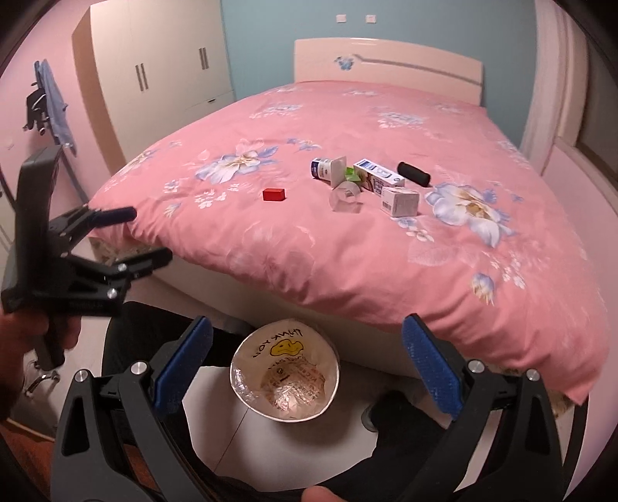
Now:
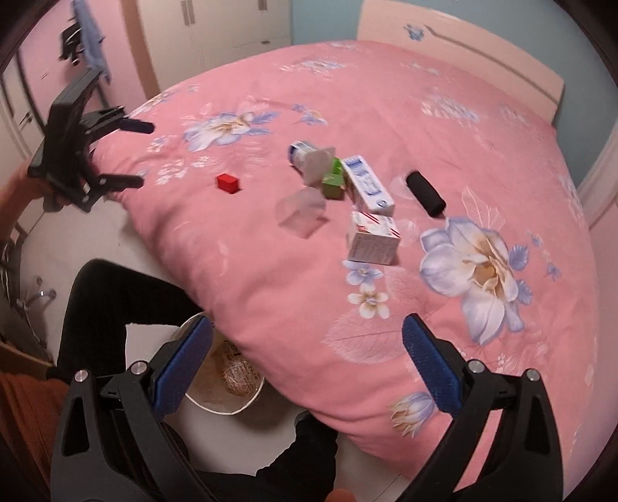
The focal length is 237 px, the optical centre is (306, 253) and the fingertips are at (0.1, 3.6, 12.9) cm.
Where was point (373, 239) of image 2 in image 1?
[405, 197]
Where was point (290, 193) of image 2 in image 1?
[325, 193]
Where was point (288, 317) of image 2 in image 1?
[376, 256]
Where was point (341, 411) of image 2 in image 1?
[442, 305]
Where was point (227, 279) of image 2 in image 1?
[318, 248]
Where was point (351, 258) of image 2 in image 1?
[394, 215]
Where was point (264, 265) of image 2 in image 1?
[341, 231]
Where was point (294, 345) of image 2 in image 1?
[392, 270]
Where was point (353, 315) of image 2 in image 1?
[416, 241]
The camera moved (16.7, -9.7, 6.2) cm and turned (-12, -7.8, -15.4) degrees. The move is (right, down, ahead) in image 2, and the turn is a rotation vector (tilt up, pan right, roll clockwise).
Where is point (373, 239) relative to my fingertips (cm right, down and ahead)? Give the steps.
Same point in image 1: (405, 197)
Lens distortion: too large to triangulate
Estimated depth ≈ 25.5 cm
Right of the camera ≈ 7.4 cm
Down from the camera ≈ -1.5 cm
Offset = (right, down, depth) − fingertips = (7.4, -1.5, 25.5) − (0.1, 3.6, 12.9) = (7.3, -5.1, 12.6) cm
Is that point where the fingertips would close? no
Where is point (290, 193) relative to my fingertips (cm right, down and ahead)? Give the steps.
Same point in image 1: (325, 193)
Lens distortion: small
Corrected for the turn = (325, 193) rotated by (12, 7.8, 15.4) degrees = (385, 147)
Disparity in x = 385 − 290 = 95 px
Pixels from centre = 385 − 306 = 79 px
Depth = (focal length × move right − pixels from centre × move ahead) / disparity = (237 × 16.7 − 79 × 6.2) / 95 = (3957.9 − 489.8) / 95 = 3468.1 / 95 = 36.5 cm
Right of the camera ≈ -2.6 cm
Down from the camera ≈ -9.4 cm
Offset = (right, down, depth) − fingertips = (-2.6, -9.4, 36.5) − (0.1, 3.6, 12.9) = (-2.7, -13.0, 23.6) cm
Is that point where the fingertips would close? no
